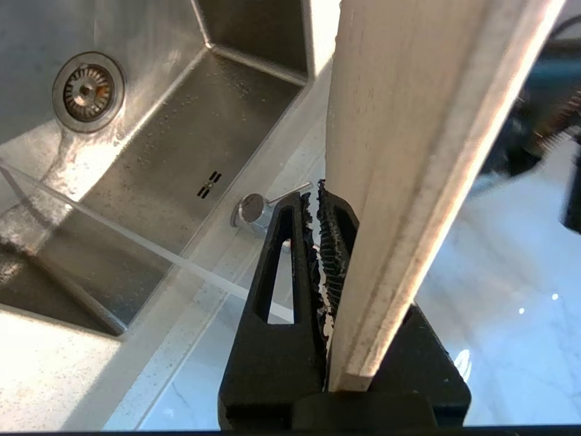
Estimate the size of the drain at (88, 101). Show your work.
Real span ≈ 11.3 cm
Endpoints: (88, 52), (88, 131)
Apparent span = 131 − 52 = 79 px
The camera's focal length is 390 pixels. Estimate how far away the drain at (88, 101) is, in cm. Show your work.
Depth = focal length × real span / apparent span = 390 × 11.3 / 79 = 55.8 cm
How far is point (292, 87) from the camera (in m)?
0.67
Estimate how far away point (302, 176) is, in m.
0.69
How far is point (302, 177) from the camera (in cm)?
68.8
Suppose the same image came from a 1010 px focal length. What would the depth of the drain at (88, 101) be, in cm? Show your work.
Depth = focal length × real span / apparent span = 1010 × 11.3 / 79 = 144.5 cm
